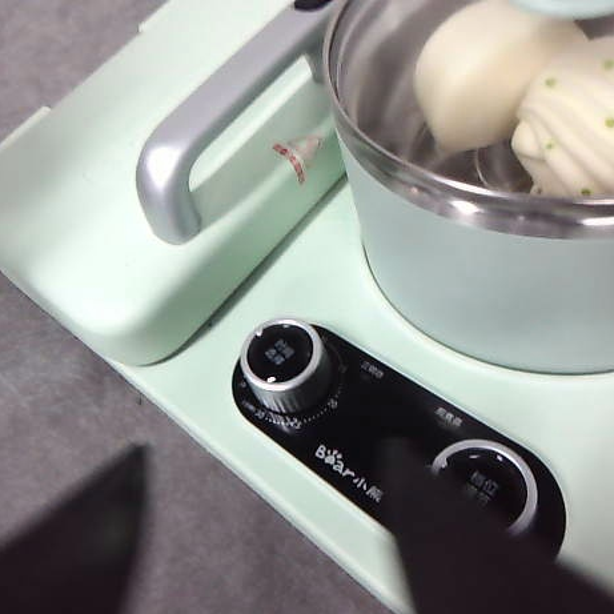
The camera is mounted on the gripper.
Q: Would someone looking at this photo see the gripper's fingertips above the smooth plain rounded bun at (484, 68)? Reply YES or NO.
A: NO
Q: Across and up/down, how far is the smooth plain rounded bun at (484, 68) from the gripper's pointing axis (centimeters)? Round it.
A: right: 8 cm, up: 8 cm
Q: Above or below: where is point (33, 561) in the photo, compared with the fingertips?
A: below
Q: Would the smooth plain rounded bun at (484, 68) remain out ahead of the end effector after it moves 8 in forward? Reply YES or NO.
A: NO
